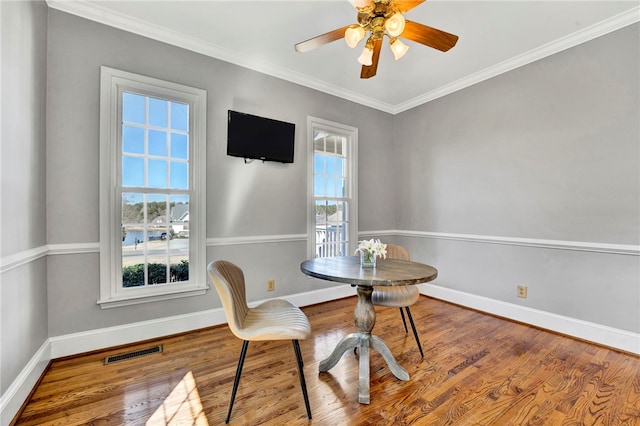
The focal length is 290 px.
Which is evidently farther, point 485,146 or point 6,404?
point 485,146

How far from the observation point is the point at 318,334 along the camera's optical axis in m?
2.73

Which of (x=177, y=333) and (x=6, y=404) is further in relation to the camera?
(x=177, y=333)

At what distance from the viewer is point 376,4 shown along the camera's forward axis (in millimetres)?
1735

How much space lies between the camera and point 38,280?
204cm

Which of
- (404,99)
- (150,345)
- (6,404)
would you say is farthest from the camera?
(404,99)

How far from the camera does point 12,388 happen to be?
5.23ft

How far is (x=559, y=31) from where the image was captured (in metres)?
2.62

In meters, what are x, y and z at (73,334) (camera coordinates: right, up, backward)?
(-1.98, -0.98, -2.29)

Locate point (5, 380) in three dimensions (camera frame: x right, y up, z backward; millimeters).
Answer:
(-1689, -899, -1530)

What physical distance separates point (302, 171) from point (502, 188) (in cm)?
232

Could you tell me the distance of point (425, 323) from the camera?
3.03 meters

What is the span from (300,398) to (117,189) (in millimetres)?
2216

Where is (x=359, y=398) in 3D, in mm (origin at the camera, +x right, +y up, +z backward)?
(241, -1134, -1742)

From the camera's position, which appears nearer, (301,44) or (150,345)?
(301,44)

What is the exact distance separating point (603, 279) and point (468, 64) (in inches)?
98.7

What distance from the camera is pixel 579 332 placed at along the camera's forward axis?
8.70ft

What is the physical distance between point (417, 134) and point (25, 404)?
4.66 metres

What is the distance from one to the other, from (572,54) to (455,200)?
179cm

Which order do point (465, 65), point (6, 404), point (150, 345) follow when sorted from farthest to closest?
point (465, 65), point (150, 345), point (6, 404)

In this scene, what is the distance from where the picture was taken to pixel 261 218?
3223mm

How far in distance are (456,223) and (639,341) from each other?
1.85m

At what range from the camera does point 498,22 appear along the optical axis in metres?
2.49
